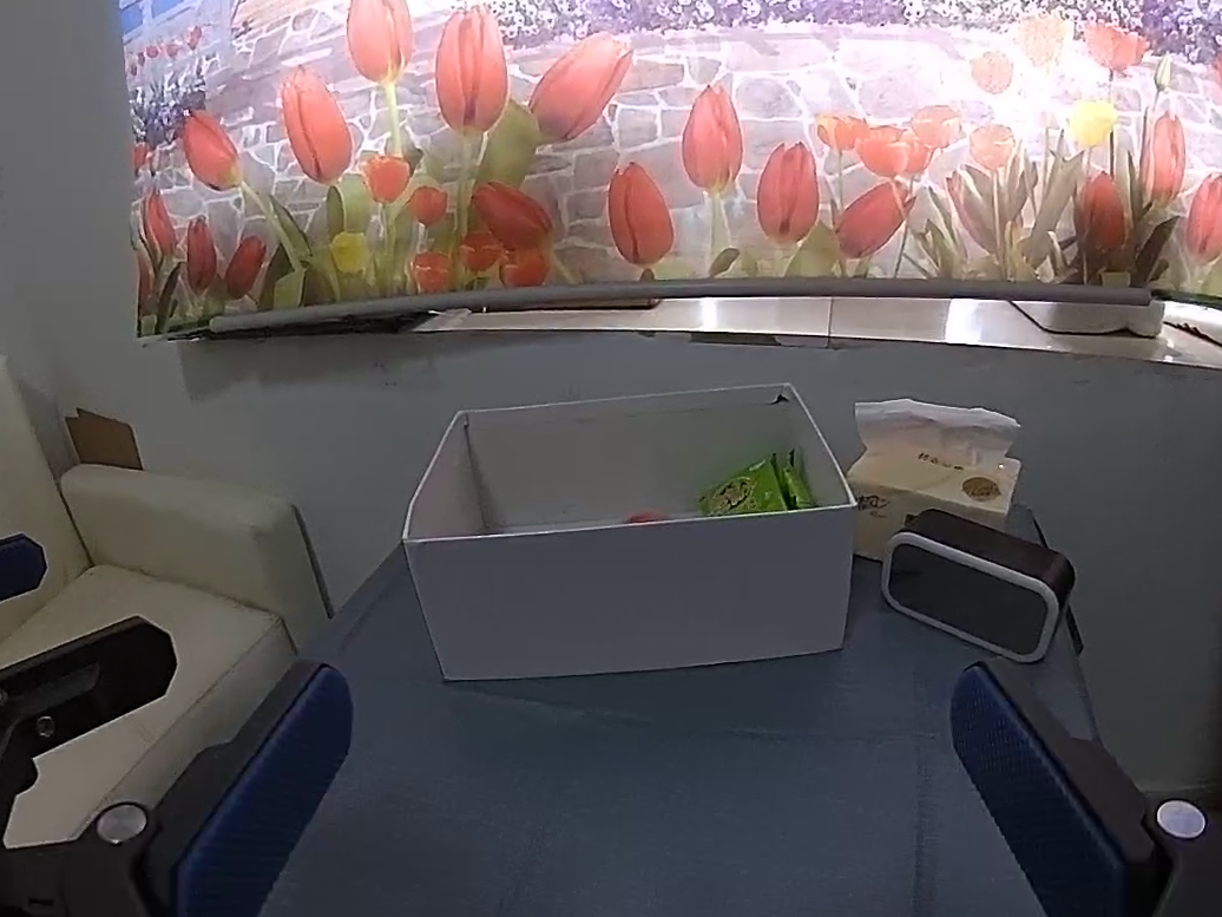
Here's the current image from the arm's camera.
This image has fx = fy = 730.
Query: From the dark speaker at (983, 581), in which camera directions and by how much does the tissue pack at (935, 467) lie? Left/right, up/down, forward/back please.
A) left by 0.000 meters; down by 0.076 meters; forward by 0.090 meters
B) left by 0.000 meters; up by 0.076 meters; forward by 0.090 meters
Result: B
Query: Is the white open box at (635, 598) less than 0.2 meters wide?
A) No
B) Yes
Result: A
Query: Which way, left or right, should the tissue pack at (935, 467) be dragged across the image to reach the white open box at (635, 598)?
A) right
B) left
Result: B
